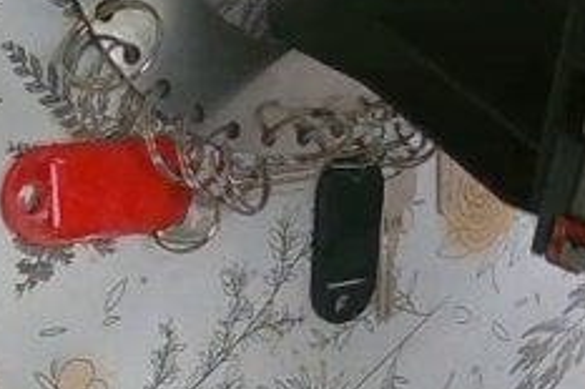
To reach the red key, does the black tag need to go left or right, judging by the image?
1. right 2. left
Answer:
2
Would the red key turn out too wide for fingers spreading to 0.05 m?
1. Yes 2. No
Answer:
2
